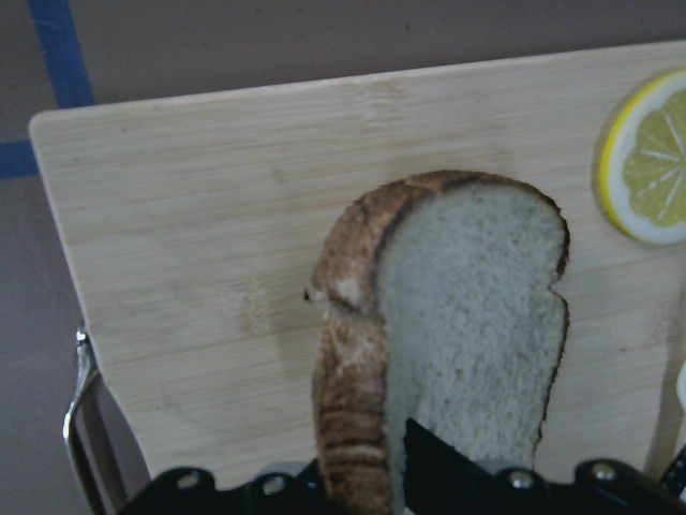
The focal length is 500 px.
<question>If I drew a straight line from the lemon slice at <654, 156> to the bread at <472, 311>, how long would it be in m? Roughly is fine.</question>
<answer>About 0.08 meters</answer>
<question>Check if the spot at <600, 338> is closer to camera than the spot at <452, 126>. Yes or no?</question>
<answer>No</answer>
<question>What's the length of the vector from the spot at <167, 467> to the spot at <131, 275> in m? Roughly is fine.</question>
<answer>About 0.07 meters</answer>
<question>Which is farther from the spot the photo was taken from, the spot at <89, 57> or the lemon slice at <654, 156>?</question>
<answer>The lemon slice at <654, 156></answer>
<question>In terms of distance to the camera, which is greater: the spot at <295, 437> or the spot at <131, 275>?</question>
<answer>The spot at <295, 437></answer>
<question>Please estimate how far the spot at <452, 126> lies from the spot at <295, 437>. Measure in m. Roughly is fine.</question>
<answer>About 0.11 meters</answer>
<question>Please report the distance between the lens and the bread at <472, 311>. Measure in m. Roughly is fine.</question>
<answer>About 0.15 meters</answer>
